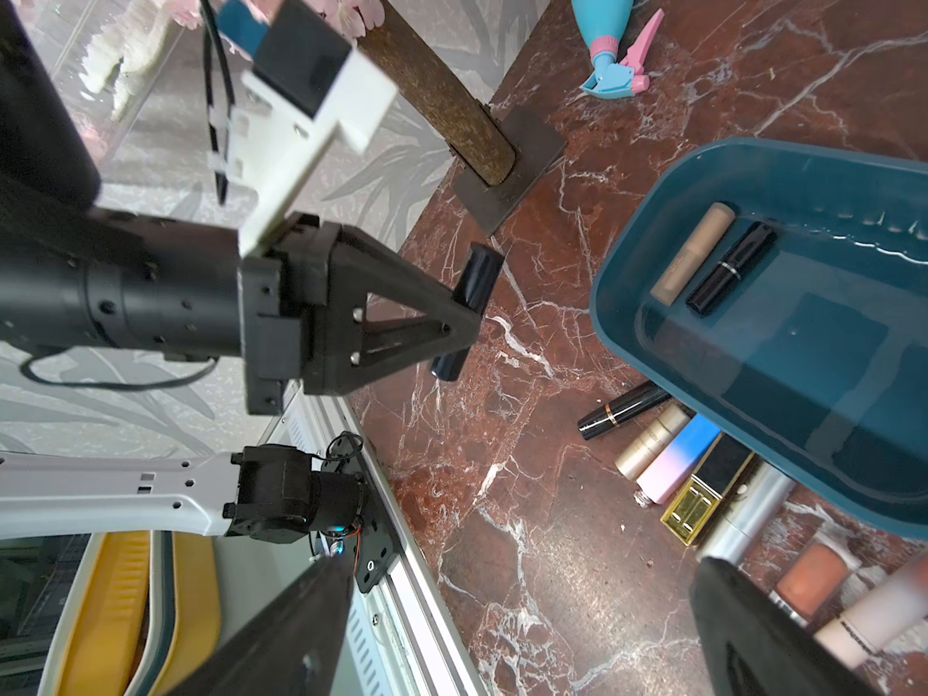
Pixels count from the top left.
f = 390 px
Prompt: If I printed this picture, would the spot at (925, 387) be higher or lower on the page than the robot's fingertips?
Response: higher

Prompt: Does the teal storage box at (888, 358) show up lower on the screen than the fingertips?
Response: no

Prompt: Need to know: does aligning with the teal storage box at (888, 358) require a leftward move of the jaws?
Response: no

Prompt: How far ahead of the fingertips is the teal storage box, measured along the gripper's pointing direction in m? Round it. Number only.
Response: 0.15

